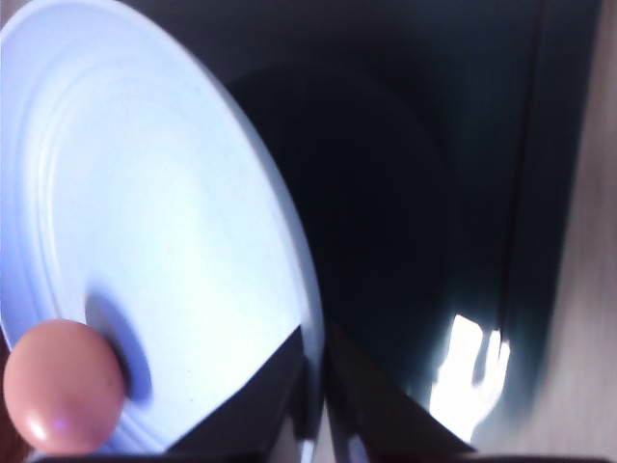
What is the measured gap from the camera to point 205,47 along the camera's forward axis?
172mm

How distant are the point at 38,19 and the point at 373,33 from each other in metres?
0.110

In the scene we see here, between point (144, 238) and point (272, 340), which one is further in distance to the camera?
point (144, 238)

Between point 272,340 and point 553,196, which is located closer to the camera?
point 553,196

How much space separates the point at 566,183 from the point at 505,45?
1.55 inches

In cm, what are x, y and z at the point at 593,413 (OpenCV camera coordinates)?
(7.5, 4.9, 11.8)

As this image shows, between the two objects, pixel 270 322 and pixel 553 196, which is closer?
pixel 553 196

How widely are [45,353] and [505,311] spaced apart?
0.519 feet

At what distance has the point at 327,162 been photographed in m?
0.150

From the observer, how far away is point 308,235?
159mm

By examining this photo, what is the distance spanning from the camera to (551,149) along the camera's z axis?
4.36 inches

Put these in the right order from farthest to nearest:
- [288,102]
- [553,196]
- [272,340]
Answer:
[288,102] → [272,340] → [553,196]

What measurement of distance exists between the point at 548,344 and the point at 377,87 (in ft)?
0.294

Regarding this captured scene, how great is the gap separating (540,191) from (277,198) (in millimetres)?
68

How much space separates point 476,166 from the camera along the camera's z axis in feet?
0.405

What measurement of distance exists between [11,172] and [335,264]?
0.496 ft

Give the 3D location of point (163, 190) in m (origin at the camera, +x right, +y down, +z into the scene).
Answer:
(-0.052, -0.014, 0.149)

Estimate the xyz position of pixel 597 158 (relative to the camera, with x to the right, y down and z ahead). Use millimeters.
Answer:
(71, -18, 111)

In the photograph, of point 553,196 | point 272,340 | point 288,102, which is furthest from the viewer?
point 288,102

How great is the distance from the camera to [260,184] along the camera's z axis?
12.6 centimetres

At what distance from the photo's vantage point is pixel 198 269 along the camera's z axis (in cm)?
14.8

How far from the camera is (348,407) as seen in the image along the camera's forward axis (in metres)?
0.079

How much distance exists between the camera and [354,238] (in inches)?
5.85
